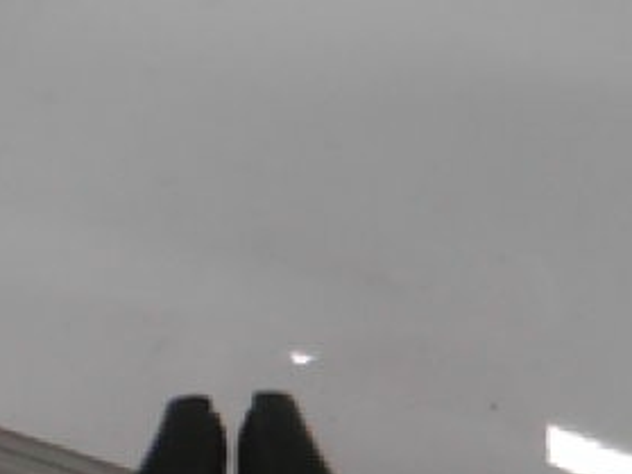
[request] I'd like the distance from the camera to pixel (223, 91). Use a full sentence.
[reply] Looking through the camera, pixel (223, 91) is about 16.2 cm away.
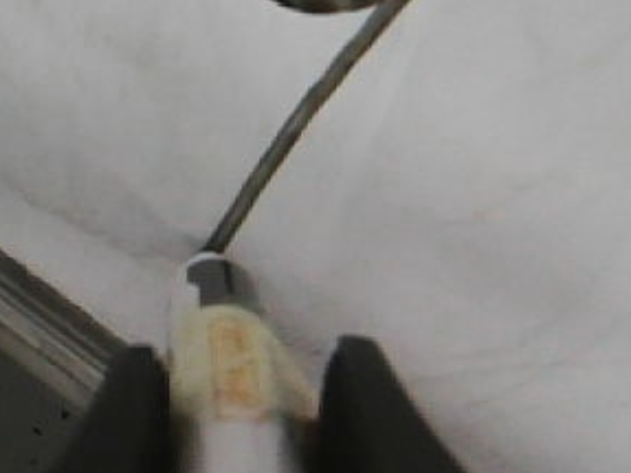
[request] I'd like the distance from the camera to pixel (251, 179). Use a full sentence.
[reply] Looking through the camera, pixel (251, 179) is about 20.0 cm away.
